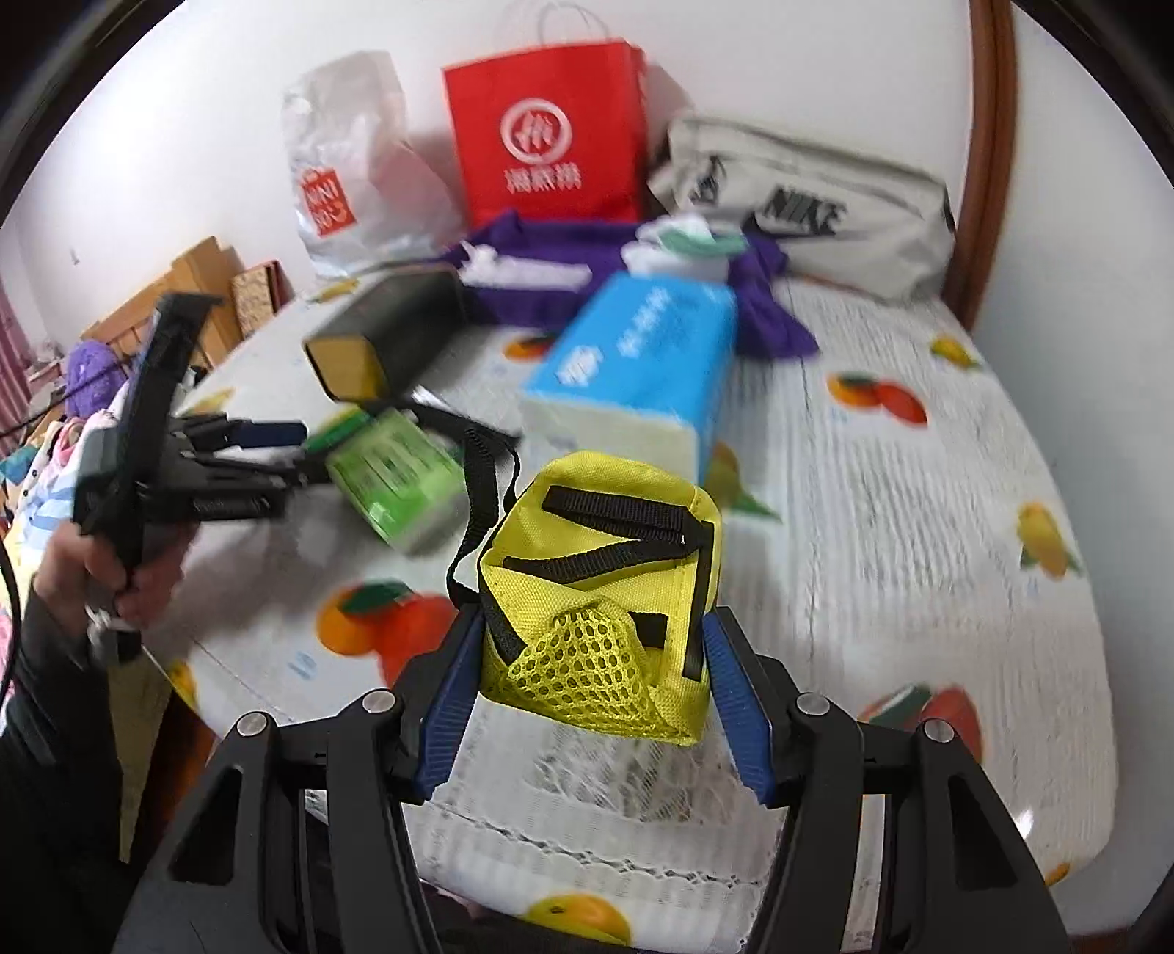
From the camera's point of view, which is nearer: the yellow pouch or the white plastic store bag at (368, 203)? The yellow pouch
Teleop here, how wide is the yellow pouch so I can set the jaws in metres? 0.064 m
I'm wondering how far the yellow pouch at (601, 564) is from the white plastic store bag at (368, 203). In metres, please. 0.564 m
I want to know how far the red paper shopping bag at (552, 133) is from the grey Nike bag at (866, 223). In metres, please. 0.369 m
